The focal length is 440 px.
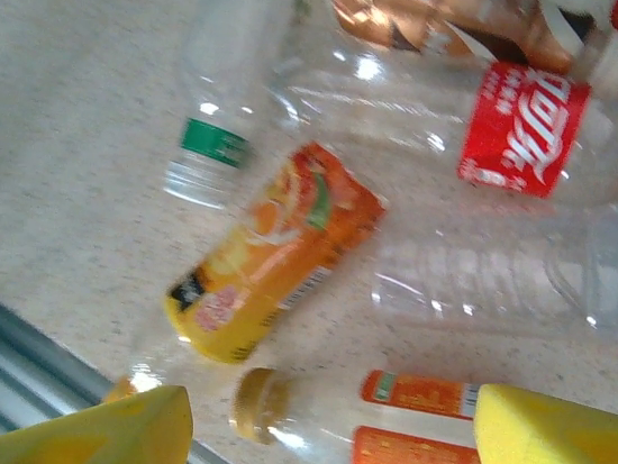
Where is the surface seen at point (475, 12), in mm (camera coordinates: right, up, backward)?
(84, 110, -218)

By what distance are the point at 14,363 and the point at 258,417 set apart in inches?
9.24

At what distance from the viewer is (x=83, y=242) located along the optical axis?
339 millimetres

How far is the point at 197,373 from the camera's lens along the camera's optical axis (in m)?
0.267

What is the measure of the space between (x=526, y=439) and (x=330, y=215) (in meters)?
0.159

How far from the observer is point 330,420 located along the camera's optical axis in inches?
8.37

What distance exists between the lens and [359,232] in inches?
9.05

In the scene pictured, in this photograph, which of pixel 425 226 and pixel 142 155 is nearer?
pixel 425 226

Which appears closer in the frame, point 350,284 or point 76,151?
point 350,284

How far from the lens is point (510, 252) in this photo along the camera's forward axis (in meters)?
0.190

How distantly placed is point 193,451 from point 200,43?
256 mm

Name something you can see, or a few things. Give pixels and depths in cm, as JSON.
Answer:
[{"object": "orange-labelled bottle", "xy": [414, 454], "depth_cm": 19.0}]

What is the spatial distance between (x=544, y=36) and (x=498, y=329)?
0.480 ft

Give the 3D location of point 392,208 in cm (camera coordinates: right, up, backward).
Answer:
(5.1, 1.4, -26.8)

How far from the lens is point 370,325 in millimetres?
263

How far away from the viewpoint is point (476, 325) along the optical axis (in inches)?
7.72

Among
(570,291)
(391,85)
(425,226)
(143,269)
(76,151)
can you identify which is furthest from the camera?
(76,151)

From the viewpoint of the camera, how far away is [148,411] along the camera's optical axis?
7.7 centimetres
